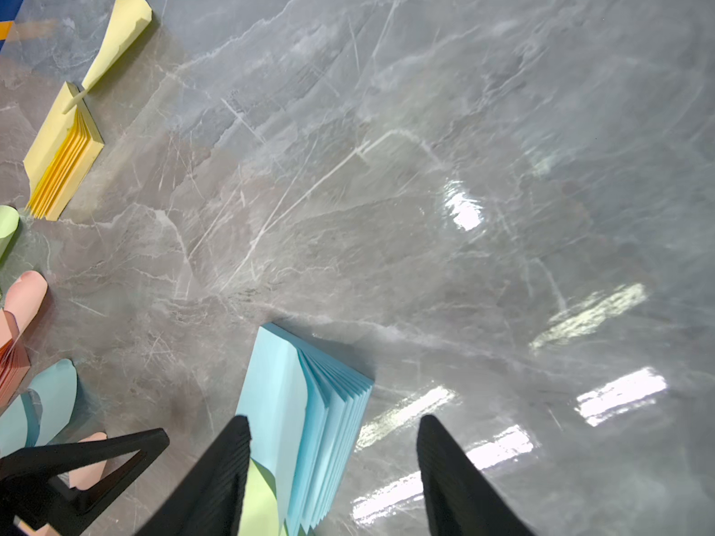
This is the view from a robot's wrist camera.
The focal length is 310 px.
[request] How far ahead along the tool axis is the blue page near (272, 402) from the TCP? (Unit: centimetres) Tell me briefly.
[reply] Approx. 6.8 centimetres.
[request] Figure out whether the blue page near (272, 402) lies left or right of the hand. Tell me briefly.
[reply] That's left.
